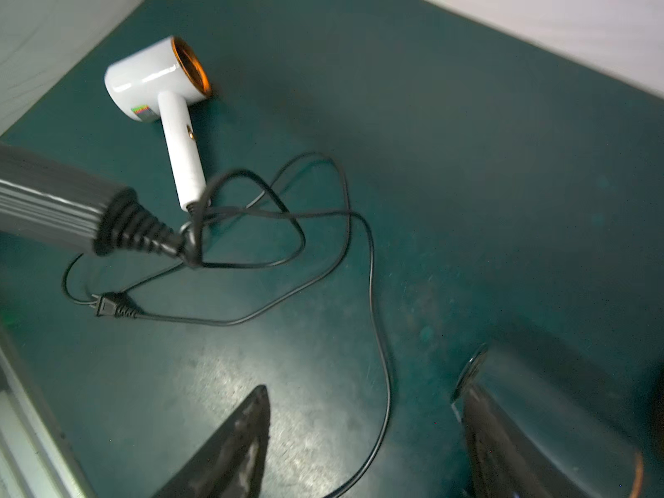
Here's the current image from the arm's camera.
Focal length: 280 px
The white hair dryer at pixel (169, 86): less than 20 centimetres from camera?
No
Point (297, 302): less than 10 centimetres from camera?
No
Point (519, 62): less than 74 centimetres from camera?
Yes
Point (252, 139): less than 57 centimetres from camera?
Yes
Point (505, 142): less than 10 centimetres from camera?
No
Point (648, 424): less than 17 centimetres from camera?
No
